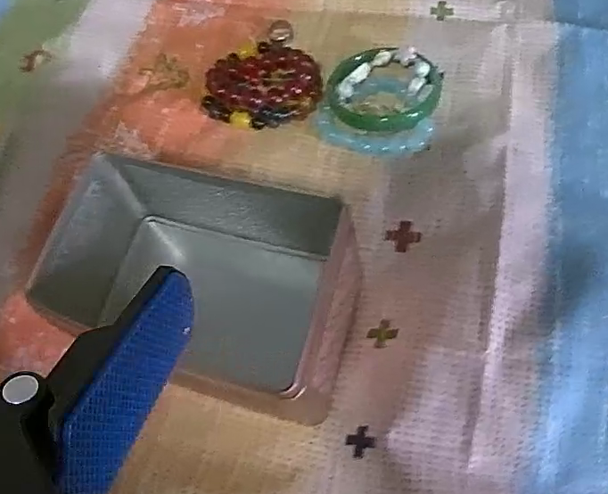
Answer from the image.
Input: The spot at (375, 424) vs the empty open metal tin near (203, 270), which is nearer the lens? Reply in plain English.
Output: Pretty sure it's the spot at (375, 424).
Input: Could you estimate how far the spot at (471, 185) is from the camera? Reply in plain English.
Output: I'd say 29.7 centimetres.
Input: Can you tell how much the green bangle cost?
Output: No, I can't tell its price just from looking at it.
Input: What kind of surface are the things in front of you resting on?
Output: A colourful patterned cloth
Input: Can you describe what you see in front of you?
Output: An open, empty metal tin with a pinkish outside sits near my blue and black gripper finger. Behind it are several beaded bracelets in dark red, black, yellow and light blue, along with a green bangle. Everything lies on a cloth with coloured areas and small cross shapes.
